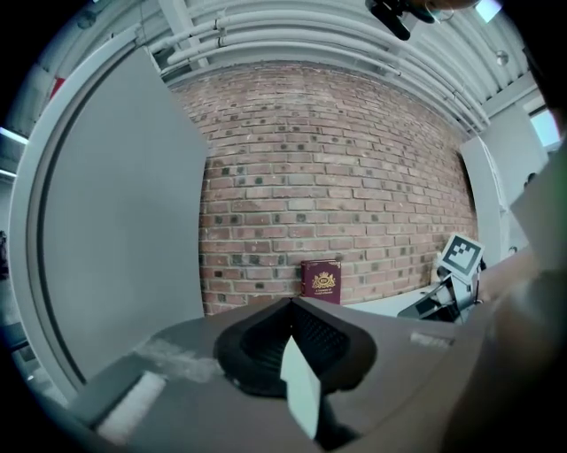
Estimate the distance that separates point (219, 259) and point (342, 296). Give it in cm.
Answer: 57.3
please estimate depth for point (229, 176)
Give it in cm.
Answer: 57.3
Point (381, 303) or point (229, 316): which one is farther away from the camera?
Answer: point (381, 303)
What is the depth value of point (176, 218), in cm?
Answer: 35.6
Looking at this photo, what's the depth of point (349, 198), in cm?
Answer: 57.2
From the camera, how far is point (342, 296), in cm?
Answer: 53.7
